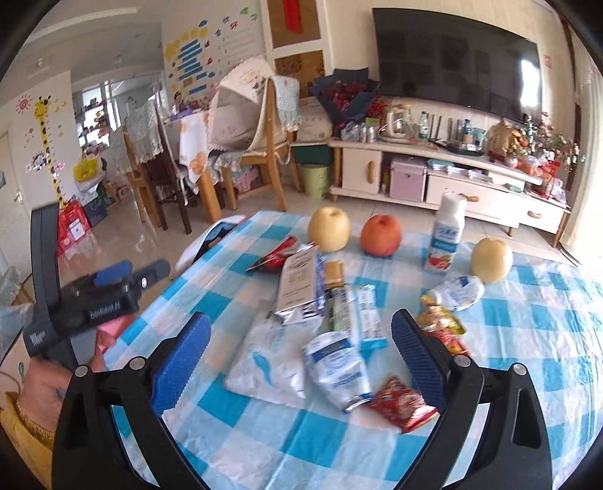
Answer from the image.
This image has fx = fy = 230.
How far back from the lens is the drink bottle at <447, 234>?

Depth: 0.304 metres.

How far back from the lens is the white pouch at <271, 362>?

Depth: 0.238 metres.

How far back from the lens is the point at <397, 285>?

Depth: 0.343 metres.

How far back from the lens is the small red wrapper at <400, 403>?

Depth: 0.179 metres.

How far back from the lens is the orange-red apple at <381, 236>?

Depth: 0.376 metres.

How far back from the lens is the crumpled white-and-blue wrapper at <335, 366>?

Depth: 0.225 metres.

